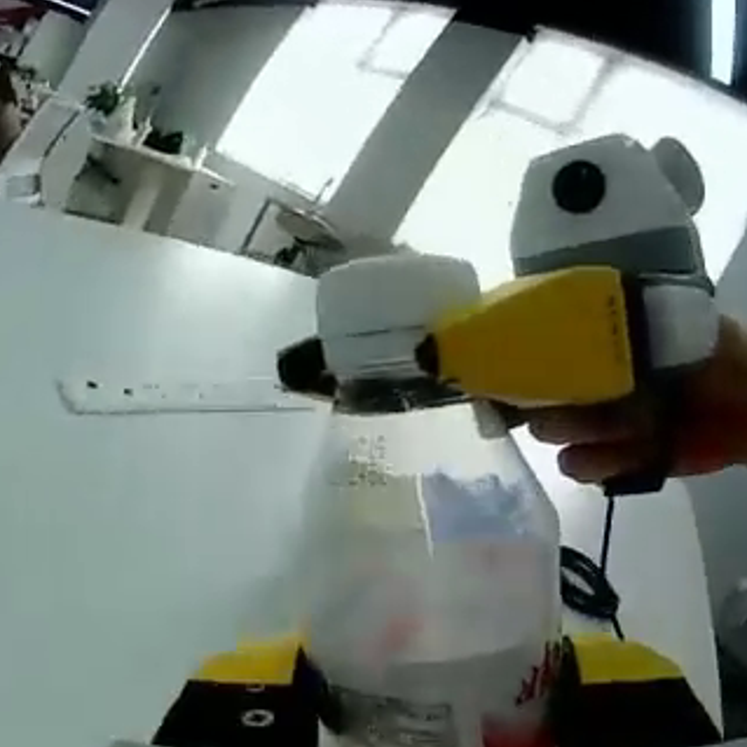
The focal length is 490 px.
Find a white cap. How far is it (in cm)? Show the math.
Location: (380, 303)
Endpoints: (395, 256), (402, 375)
Size in pixels = √((402 - 395)² + (375 - 256)²) = 119 px
Actual size ≈ 2.2 cm
Depth = focal length · actual size / size in pixels = 490 · 2.2 / 119 = 9.1 cm
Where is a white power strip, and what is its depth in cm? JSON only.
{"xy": [87, 396], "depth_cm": 31.5}
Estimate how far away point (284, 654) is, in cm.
9.8
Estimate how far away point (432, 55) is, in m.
2.75
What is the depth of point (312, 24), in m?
3.31
